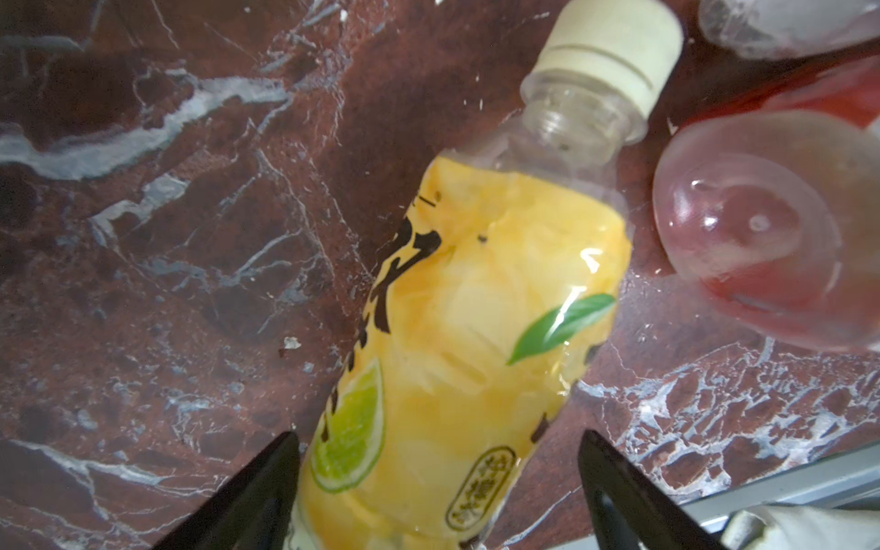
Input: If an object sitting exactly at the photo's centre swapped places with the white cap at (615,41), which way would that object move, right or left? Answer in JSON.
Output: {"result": "right"}
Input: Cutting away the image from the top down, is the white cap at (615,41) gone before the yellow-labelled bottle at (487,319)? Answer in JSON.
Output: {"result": "yes"}
